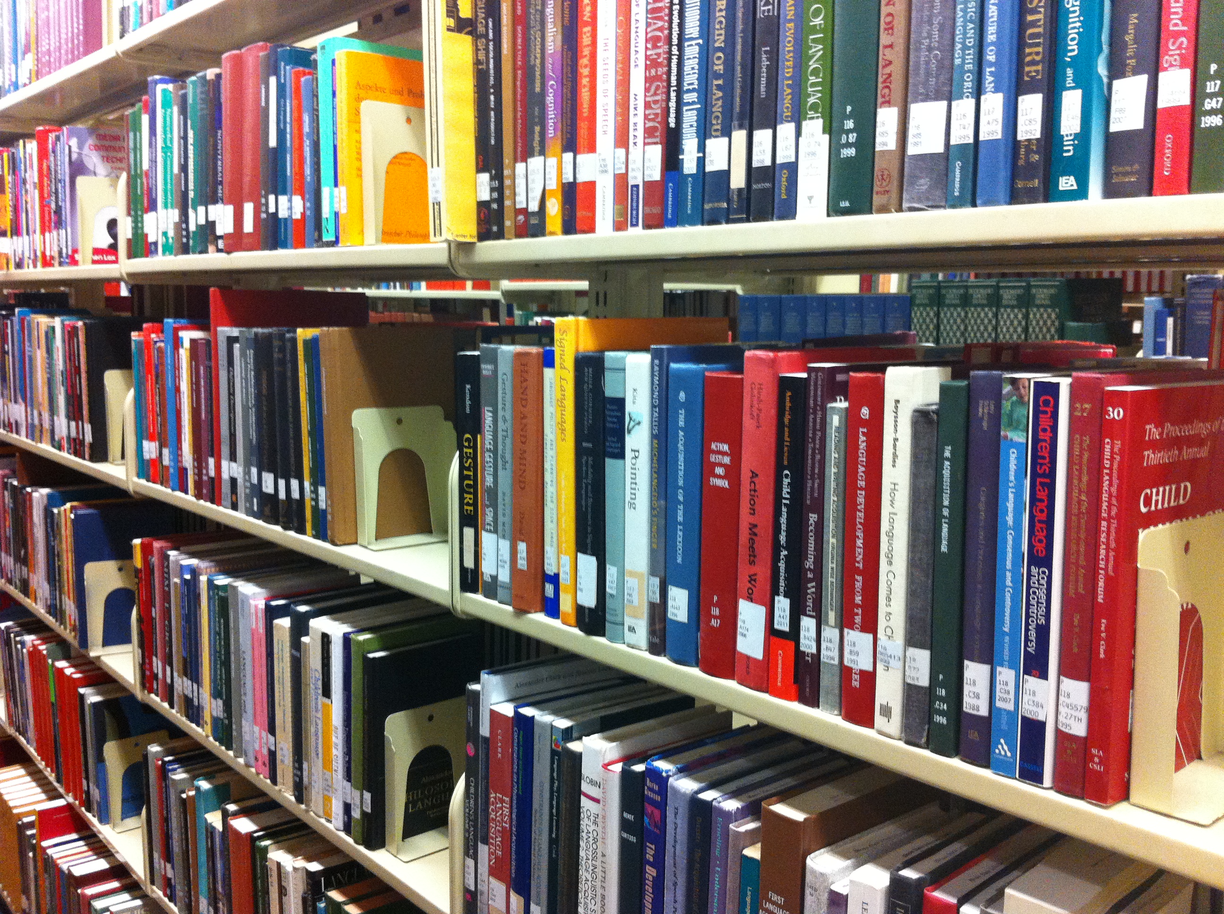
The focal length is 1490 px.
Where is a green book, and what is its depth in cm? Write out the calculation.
Location: (946, 564)
Opposite edges: (943, 751), (954, 381)
Apparent size = √((954 - 943)² + (751 - 381)²) = 370 px
Actual size ≈ 22.7 cm
Distance = focal length · actual size / apparent size = 1490 · 22.7 / 370 = 91.4 cm
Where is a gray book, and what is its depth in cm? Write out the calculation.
Location: (919, 574)
Opposite edges: (914, 745), (924, 405)
Apparent size = √((924 - 914)² + (745 - 405)²) = 340 px
Actual size ≈ 21.2 cm
Distance = focal length · actual size / apparent size = 1490 · 21.2 / 340 = 92.9 cm
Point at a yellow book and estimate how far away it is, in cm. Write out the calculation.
Location: (565, 415)
Opposite edges: (561, 618), (634, 317)
Apparent size = √((634 - 561)² + (618 - 317)²) = 310 px
Actual size ≈ 24.5 cm
Distance = focal length · actual size / apparent size = 1490 · 24.5 / 310 = 117.8 cm
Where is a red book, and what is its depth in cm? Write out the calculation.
Location: (1083, 563)
Opposite edges: (1061, 791), (1105, 372)
Apparent size = √((1105 - 1061)² + (791 - 372)²) = 421 px
Actual size ≈ 24.2 cm
Distance = focal length · actual size / apparent size = 1490 · 24.2 / 421 = 85.6 cm
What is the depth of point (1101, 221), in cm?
85.1
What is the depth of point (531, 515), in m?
1.210
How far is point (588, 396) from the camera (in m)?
1.144
